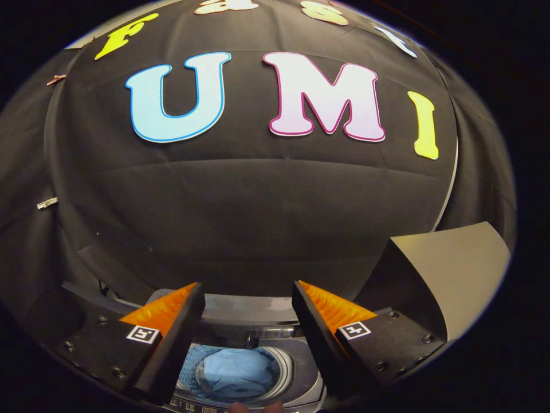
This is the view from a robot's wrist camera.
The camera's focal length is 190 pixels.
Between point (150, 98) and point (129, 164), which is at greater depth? point (129, 164)
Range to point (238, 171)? 47.4 cm
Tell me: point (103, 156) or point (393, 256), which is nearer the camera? point (393, 256)
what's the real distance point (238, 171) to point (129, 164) 33.7 cm
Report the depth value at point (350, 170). 50.1 cm
